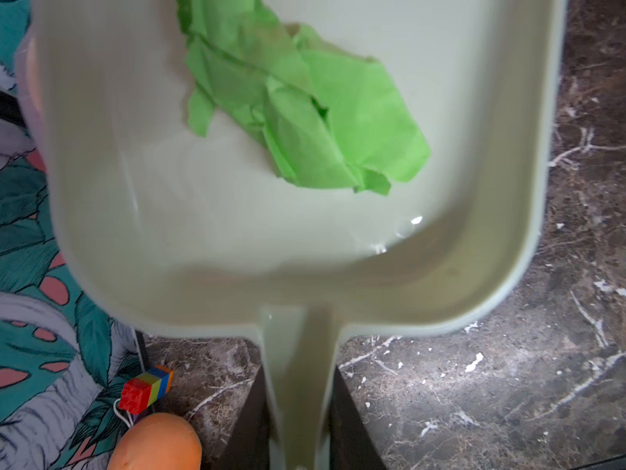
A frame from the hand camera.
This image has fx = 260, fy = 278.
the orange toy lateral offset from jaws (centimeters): 18.4 left
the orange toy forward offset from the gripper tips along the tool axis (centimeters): 13.4
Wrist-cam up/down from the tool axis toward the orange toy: down
